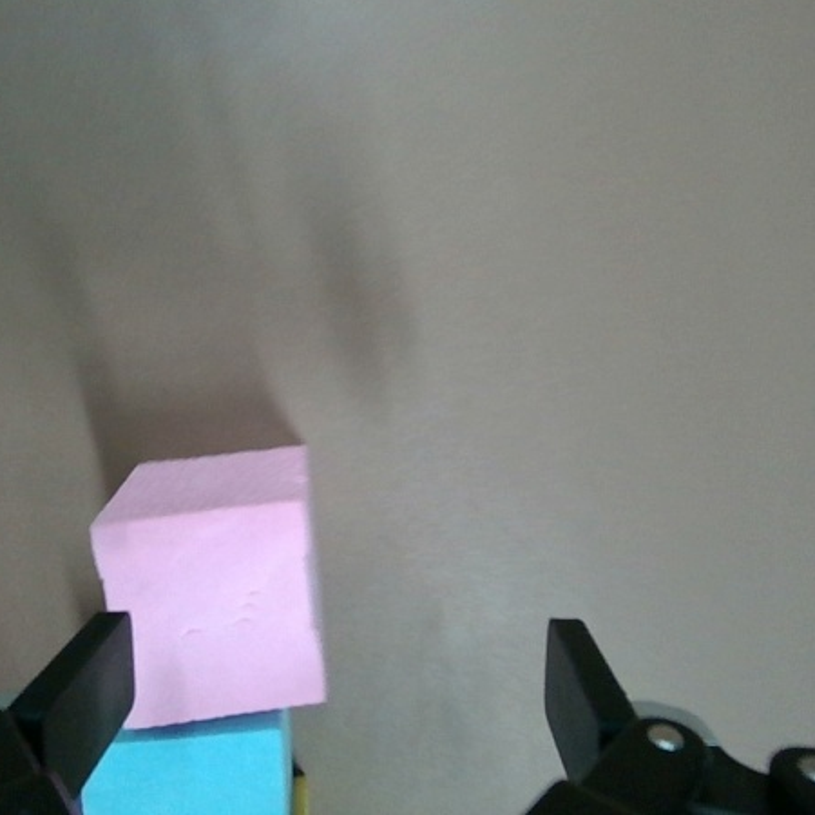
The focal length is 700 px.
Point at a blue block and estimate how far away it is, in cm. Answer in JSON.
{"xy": [225, 765], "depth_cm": 20.2}
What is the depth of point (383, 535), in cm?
26.2
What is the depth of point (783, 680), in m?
0.293
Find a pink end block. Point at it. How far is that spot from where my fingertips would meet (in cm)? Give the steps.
Where the fingertips would meet: pixel (341, 653), depth ≈ 16.4 cm
Pink end block: pixel (201, 542), depth ≈ 19.2 cm
Forward = object depth - fingertip depth = 19.2 - 16.4 = 2.8 cm
Right of the fingertips ≈ -4.0 cm
Down from the fingertips ≈ -2.0 cm
Distance = sqrt(forward^2 + right^2 + down^2) = sqrt(2.8^2 + (-4.0)^2 + (-2.0)^2) = 5.3 cm
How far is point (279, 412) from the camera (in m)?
0.251
